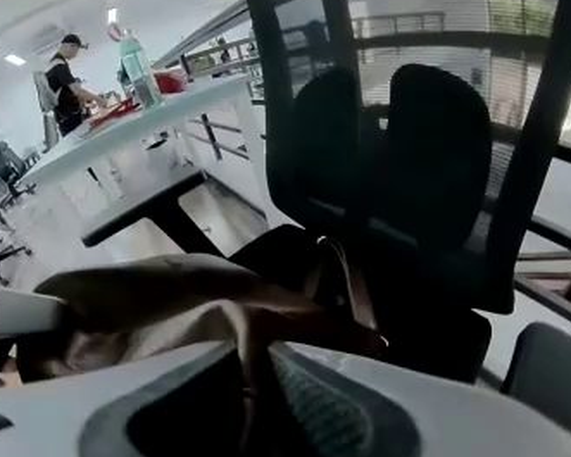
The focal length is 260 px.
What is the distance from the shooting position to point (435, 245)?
0.331m

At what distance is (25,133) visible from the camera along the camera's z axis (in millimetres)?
2996

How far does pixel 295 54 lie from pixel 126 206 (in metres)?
0.380

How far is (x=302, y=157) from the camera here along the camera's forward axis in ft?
1.456

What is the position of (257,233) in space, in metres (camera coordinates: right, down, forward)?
(-0.141, 0.027, 1.327)

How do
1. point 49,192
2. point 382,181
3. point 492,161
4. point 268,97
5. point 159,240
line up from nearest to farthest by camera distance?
point 492,161
point 382,181
point 268,97
point 49,192
point 159,240

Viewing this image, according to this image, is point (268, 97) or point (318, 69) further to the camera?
point (268, 97)

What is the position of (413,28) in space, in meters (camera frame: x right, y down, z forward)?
(0.157, -0.231, 0.247)

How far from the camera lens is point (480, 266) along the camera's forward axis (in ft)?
0.961

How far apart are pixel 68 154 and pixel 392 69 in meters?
0.799

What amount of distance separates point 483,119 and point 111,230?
0.525 m

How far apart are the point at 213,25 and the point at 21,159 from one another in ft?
15.720

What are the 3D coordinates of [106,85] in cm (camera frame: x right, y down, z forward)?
(-278.1, -226.9, 317.3)

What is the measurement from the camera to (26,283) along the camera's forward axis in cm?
135.6

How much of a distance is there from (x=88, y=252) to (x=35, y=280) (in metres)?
0.497

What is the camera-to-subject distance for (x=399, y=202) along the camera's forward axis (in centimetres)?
34.9

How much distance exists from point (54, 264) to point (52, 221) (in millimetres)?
1030

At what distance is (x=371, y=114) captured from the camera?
330 millimetres

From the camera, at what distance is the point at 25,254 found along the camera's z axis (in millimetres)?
1696

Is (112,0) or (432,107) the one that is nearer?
(432,107)

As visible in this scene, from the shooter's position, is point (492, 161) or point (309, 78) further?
point (309, 78)

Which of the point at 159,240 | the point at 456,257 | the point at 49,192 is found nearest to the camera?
the point at 456,257

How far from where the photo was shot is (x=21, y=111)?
280.2 cm
